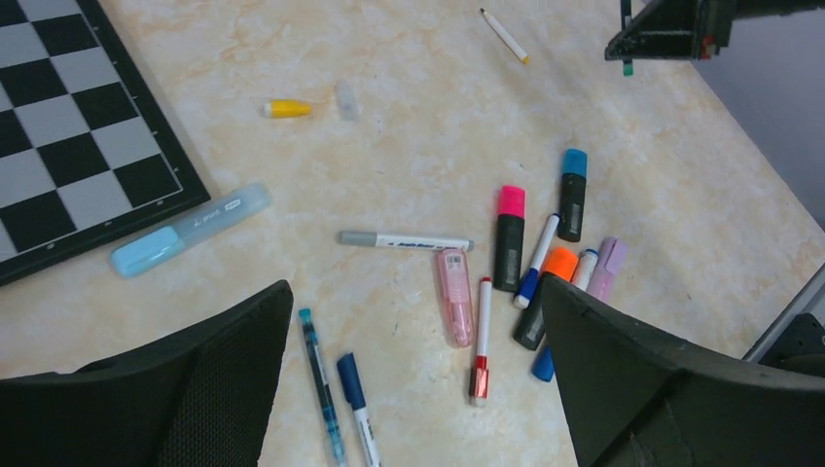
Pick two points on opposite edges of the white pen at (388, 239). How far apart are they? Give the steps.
True span ≈ 12.2 cm
Edges: (338, 237), (472, 245)
Span in pixels = √((472 - 338)² + (245 - 237)²) = 134 px
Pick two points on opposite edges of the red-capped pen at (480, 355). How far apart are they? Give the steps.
True span ≈ 11.0 cm
Edges: (477, 406), (487, 278)
Span in pixels = √((487 - 477)² + (406 - 278)²) = 128 px
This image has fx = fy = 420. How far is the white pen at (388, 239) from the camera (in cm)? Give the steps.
Depth = focal length × true span / span in pixels = 420 × 12.2 / 134 = 38.2 cm
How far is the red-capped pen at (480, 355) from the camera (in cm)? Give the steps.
Depth = focal length × true span / span in pixels = 420 × 11.0 / 128 = 36.1 cm
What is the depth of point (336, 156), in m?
0.392
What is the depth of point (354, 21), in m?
0.451
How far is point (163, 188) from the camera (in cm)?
31.7
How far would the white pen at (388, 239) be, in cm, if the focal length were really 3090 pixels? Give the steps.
Depth = focal length × true span / span in pixels = 3090 × 12.2 / 134 = 281.3 cm
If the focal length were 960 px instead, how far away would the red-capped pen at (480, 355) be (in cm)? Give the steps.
Depth = focal length × true span / span in pixels = 960 × 11.0 / 128 = 82.5 cm
